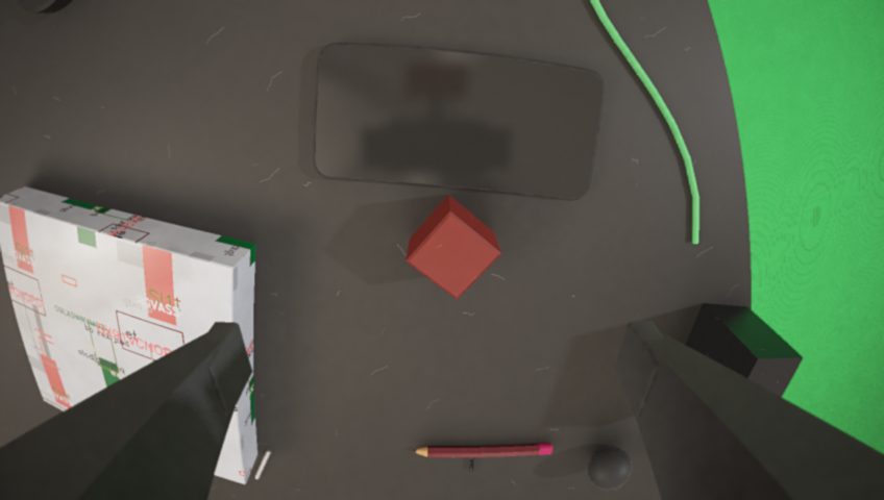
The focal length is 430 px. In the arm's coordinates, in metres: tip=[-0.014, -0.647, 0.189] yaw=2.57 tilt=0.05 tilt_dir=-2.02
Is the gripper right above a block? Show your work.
Block: at (452, 247)
Spot straight below the gripper: (434, 195)
Offset right in the image ~ 0.009 m
Offset up in the image ~ -0.018 m
Image right, in the arm's axes = (cos(yaw), sin(yaw)) = (cos(2.57), sin(2.57)) = (-0.841, 0.541)
Image up, in the arm's axes = (-sin(yaw), cos(yaw)) = (-0.541, -0.841)
Move = offset right * image right + offset up * image up = 0.009 * (-0.841, 0.541) + (-0.018) * (-0.541, -0.841) = (0.002, 0.020) m
Target = tip + move = (-0.014, -0.647) + (0.002, 0.020) = (-0.012, -0.627) m
Length of the move = sqrt(0.002**2 + 0.020**2) = 0.02010 m
Lined up (within 0.02 m)? 0.02010 >= 0.02, so no
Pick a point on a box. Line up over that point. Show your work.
Box: at (122, 299)
Spot straight below the gripper: (434, 195)
Offset right in the image ~ -0.211 m
Offset up in the image ~ -0.056 m
Image right, in the arm's axes = (cos(yaw), sin(yaw)) = (cos(2.57), sin(2.57)) = (-0.841, 0.541)
Image up, in the arm's axes = (-sin(yaw), cos(yaw)) = (-0.541, -0.841)
Move = offset right * image right + offset up * image up = -0.211 * (-0.841, 0.541) + (-0.056) * (-0.541, -0.841) = (0.208, -0.067) m
Target = tip + move = (-0.014, -0.647) + (0.208, -0.067) = (0.194, -0.714) m
Length of the move = sqrt(0.208**2 + (-0.067)**2) = 0.219 m
Lined up before the move (within 0.02 m)? 0.219 >= 0.02, so no
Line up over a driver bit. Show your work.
Driver bit: at (263, 464)
Spot straight below the gripper: (434, 195)
Offset right in the image ~ -0.157 m
Offset up in the image ~ -0.245 m
Image right, in the arm's axes = (cos(yaw), sin(yaw)) = (cos(2.57), sin(2.57)) = (-0.841, 0.541)
Image up, in the arm's axes = (-sin(yaw), cos(yaw)) = (-0.541, -0.841)
Move = offset right * image right + offset up * image up = -0.157 * (-0.841, 0.541) + (-0.245) * (-0.541, -0.841) = (0.265, 0.121) m
Target = tip + move = (-0.014, -0.647) + (0.265, 0.121) = (0.251, -0.526) m
Length of the move = sqrt(0.265**2 + 0.121**2) = 0.291 m
Lined up before the move (within 0.02 m)? 0.291 >= 0.02, so no
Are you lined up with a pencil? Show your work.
Pencil: at (485, 450)
Spot straight below the gripper: (434, 195)
Offset right in the image ~ 0.040 m
Offset up in the image ~ -0.207 m
Image right, in the arm's axes = (cos(yaw), sin(yaw)) = (cos(2.57), sin(2.57)) = (-0.841, 0.541)
Image up, in the arm's axes = (-sin(yaw), cos(yaw)) = (-0.541, -0.841)
Move = offset right * image right + offset up * image up = 0.040 * (-0.841, 0.541) + (-0.207) * (-0.541, -0.841) = (0.078, 0.196) m
Target = tip + move = (-0.014, -0.647) + (0.078, 0.196) = (0.064, -0.451) m
Length of the move = sqrt(0.078**2 + 0.196**2) = 0.211 m
Lined up (within 0.02 m)? 0.211 >= 0.02, so no
